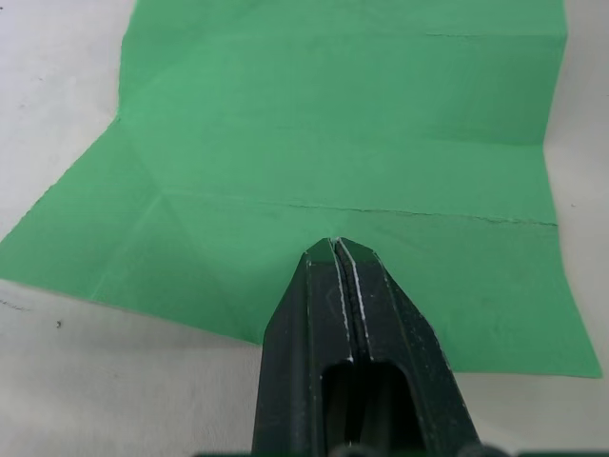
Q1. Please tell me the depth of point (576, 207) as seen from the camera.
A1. around 0.111 metres

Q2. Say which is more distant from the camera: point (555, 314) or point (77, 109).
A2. point (77, 109)

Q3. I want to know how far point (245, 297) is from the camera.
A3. around 0.098 metres

